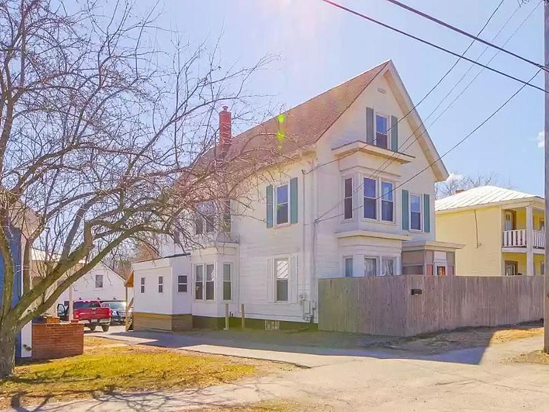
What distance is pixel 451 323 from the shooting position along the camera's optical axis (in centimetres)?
1841

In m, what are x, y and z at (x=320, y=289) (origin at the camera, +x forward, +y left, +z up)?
(20.28, -1.59, -2.88)

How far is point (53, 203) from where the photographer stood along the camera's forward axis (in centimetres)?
1065

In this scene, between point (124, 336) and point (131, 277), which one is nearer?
point (124, 336)

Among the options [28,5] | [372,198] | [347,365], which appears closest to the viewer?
[28,5]

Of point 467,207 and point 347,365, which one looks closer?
point 347,365

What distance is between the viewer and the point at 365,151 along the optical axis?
21.3 m

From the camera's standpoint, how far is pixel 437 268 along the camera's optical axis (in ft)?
80.3

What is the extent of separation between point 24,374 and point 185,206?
491 cm

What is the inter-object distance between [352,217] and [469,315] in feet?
17.4

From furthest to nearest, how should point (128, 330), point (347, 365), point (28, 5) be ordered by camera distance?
1. point (128, 330)
2. point (347, 365)
3. point (28, 5)

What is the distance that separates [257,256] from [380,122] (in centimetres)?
735

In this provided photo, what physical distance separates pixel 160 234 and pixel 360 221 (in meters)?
10.1

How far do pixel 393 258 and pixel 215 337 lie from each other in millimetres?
7405

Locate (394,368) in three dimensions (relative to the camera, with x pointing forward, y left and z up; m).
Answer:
(12.17, -2.50, -3.38)

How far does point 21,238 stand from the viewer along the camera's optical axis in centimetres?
1472

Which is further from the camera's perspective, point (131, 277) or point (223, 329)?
point (131, 277)

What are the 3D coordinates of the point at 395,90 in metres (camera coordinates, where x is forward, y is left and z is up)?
(24.13, -5.02, 4.76)

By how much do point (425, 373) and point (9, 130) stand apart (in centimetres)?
900

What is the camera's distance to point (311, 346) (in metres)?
16.7

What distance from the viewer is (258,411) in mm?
8335

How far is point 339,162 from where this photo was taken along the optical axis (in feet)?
72.0

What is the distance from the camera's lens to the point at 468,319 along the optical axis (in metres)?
19.0
